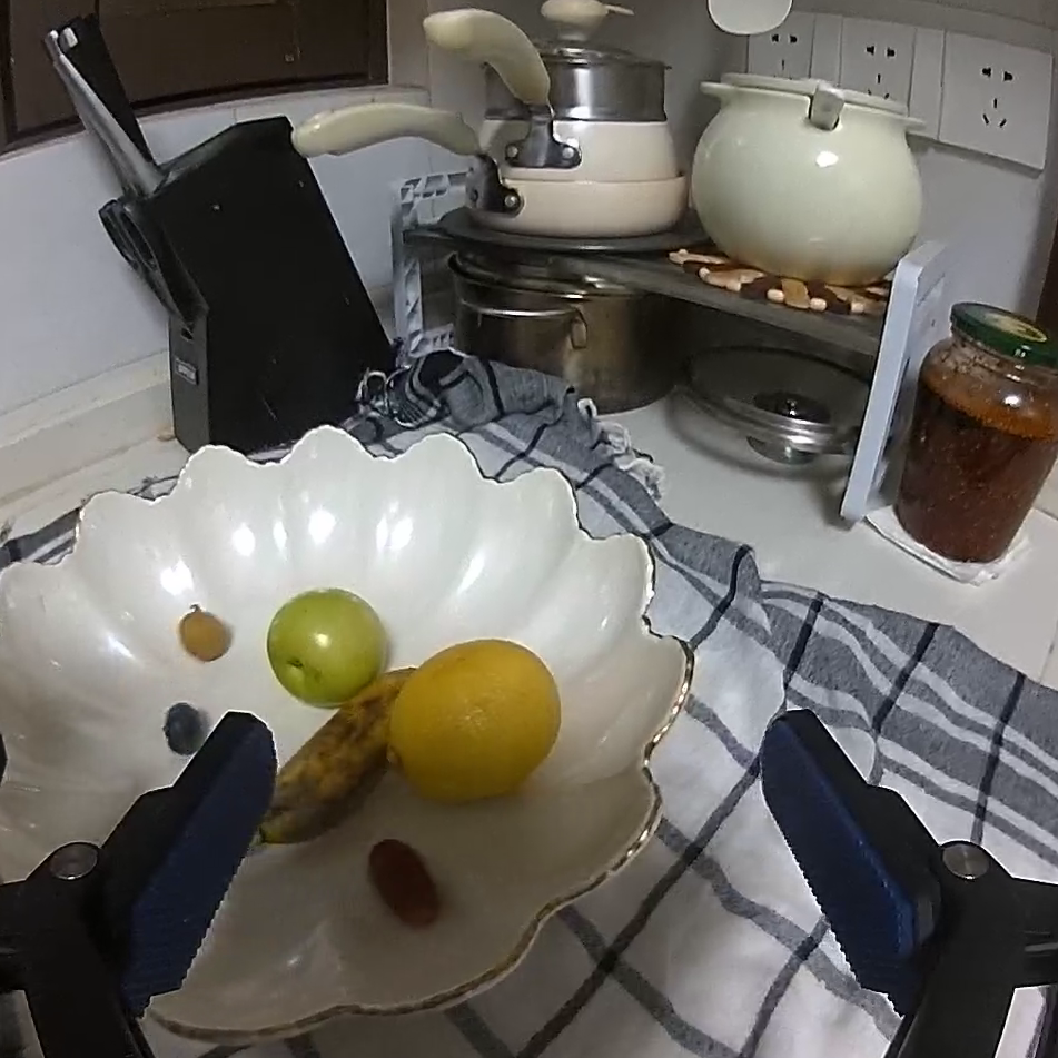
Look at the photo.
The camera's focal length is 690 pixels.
If I poke the green apple on its left side, will it slide toward the centre of the photo?

Yes.

Answer true or false: the cream pot near (807, 186) would be the shorter one if set beside the green apple.

False.

At the same distance, could all of the green apple be captured in a frame sized to just contain the cream pot near (807, 186)?

Yes.

To look directly at the green apple, should a person sharing the camera's viewpoint turn left or right?

Left.

Suppose the lens faces north horizontally: is the cream pot near (807, 186) more to the west or east of the image centre?

East.

